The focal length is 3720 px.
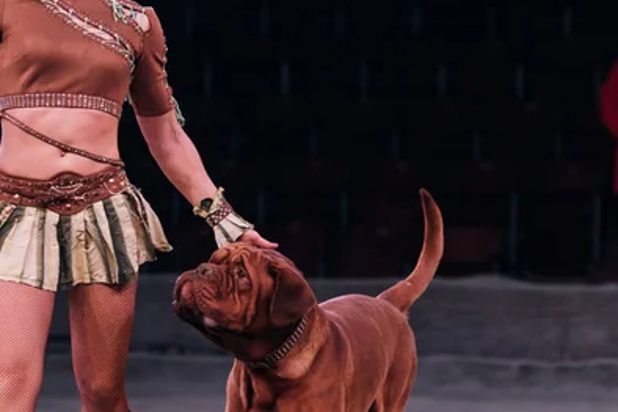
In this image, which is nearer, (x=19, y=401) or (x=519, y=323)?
(x=19, y=401)

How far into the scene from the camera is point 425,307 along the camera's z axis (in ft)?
58.2

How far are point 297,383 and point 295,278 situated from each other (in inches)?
9.4

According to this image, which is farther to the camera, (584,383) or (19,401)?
(584,383)

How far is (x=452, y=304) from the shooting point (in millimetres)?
17772

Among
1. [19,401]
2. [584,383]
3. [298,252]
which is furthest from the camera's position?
[298,252]

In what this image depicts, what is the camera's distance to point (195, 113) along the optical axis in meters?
22.7

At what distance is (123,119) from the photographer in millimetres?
23359

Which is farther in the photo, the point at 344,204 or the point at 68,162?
the point at 344,204

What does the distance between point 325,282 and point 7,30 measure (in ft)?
32.2

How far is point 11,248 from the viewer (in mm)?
7713

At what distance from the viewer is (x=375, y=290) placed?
17686 mm

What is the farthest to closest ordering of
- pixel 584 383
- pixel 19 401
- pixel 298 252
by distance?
pixel 298 252, pixel 584 383, pixel 19 401

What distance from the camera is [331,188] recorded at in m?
21.9

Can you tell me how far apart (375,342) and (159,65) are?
3.66ft

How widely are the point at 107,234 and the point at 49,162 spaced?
0.21 meters

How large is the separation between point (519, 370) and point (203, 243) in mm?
4093

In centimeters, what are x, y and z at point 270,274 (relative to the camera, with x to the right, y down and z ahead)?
(-9, 15, 833)

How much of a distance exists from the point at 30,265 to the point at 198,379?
1029 cm

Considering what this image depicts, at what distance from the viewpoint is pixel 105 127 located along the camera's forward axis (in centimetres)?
793

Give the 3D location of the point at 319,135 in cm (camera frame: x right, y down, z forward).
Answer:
(6, -42, 2229)

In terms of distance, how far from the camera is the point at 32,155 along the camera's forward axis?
7.75m

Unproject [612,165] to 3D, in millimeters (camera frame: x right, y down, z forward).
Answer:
(1708, -230, 20893)
